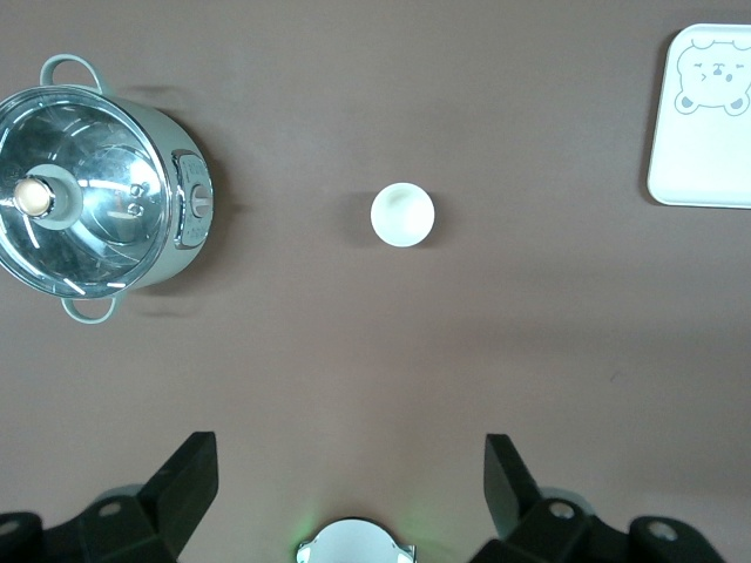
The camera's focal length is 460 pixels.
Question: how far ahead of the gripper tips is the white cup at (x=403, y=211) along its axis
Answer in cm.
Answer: 41.4

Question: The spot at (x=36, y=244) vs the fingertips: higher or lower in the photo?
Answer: higher

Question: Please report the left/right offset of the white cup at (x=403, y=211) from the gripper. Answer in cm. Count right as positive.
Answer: +3.9

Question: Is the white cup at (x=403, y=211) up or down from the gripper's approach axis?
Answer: up

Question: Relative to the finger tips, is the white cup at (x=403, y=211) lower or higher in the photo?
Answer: higher

